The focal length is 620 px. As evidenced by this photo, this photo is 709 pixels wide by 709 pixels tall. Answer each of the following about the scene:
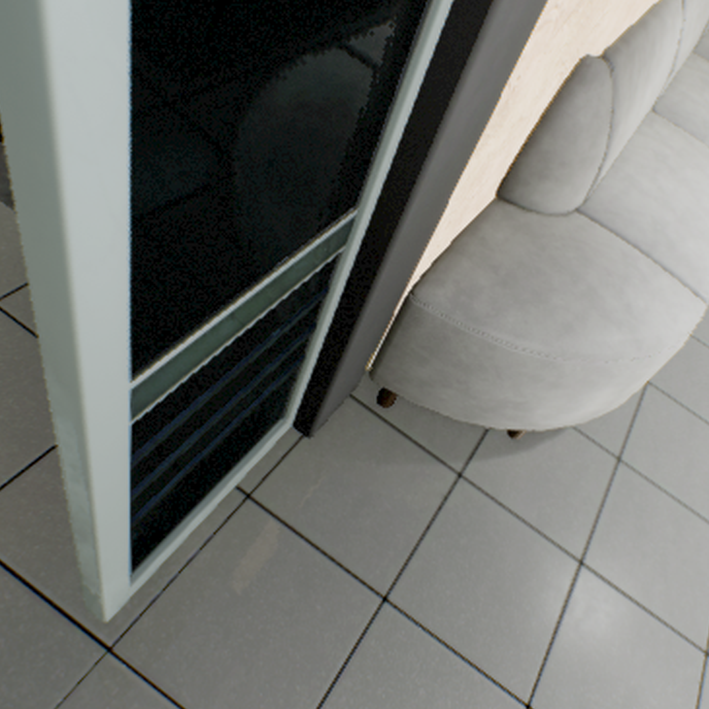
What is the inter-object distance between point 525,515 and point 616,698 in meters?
0.59

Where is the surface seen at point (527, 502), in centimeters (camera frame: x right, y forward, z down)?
(61, 214, 51)

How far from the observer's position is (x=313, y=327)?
1.62 meters

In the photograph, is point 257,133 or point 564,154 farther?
point 564,154

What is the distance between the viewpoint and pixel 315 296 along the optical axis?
149 centimetres

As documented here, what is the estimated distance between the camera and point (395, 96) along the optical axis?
3.63 ft

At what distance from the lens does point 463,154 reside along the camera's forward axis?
1.37 metres

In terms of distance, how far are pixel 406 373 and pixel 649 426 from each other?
123 centimetres

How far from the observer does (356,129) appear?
106cm

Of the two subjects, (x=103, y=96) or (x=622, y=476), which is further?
(x=622, y=476)

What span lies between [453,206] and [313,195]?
2.77 feet

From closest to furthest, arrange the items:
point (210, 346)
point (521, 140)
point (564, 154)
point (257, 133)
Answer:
point (257, 133) → point (210, 346) → point (564, 154) → point (521, 140)

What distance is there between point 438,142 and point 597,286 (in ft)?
3.21

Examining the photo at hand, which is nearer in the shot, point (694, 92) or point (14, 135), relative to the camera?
point (14, 135)

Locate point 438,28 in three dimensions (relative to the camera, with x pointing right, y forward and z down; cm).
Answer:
(14, 100, -54)

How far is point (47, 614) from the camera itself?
5.35ft

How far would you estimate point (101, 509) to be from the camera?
1.12 meters

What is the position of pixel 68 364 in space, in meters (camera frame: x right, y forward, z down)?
(-0.33, 0.78, 0.01)

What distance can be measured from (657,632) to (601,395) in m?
0.81

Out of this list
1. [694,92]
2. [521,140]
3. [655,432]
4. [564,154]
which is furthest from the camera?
[694,92]

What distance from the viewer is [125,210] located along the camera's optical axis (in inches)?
25.5

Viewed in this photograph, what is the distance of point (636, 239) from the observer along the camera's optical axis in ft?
7.12

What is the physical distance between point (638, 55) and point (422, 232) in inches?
48.9
